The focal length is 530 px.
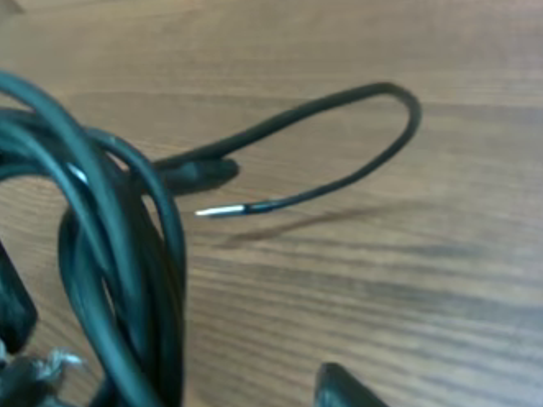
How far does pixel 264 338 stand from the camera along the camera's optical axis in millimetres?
289

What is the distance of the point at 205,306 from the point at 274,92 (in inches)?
7.05

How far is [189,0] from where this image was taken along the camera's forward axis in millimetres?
574

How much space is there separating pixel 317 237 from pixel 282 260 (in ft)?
0.078

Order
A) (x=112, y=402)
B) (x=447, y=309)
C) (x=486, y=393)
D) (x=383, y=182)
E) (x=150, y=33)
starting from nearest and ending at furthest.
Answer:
(x=112, y=402)
(x=486, y=393)
(x=447, y=309)
(x=383, y=182)
(x=150, y=33)

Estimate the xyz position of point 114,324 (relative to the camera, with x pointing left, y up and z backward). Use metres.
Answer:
(0.028, -0.021, -0.092)

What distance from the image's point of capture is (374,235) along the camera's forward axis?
0.300 m

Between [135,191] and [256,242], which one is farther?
[256,242]

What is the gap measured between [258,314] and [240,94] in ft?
0.654

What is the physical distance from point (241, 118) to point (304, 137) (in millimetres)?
63

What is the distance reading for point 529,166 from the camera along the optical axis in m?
0.288

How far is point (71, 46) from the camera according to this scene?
0.649m

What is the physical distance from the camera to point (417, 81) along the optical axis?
1.168ft

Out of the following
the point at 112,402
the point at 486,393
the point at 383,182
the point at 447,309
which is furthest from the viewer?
the point at 383,182

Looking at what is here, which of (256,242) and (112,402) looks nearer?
(112,402)

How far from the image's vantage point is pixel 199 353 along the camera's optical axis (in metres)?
0.299

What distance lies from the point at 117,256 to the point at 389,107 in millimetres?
288

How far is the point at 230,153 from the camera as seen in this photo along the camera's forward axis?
390 mm

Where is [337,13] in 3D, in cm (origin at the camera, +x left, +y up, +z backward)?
(-5.1, 15.3, -44.0)

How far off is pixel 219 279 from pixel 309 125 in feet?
0.412

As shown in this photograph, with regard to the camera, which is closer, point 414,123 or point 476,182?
point 476,182

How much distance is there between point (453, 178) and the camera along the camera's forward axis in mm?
302

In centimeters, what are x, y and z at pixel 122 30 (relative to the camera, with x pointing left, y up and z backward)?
(17.8, 20.6, -61.1)
